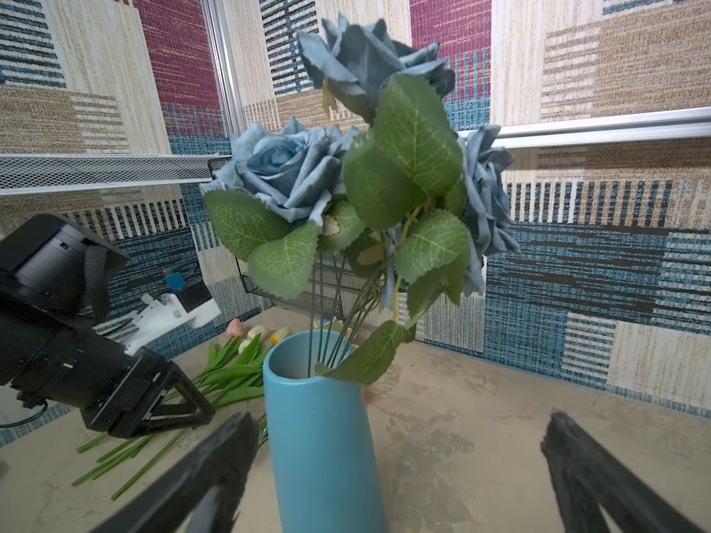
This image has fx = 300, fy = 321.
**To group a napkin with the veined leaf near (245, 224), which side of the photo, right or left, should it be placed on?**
left

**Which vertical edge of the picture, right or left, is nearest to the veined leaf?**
left

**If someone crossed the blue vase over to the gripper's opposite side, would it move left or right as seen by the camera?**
right

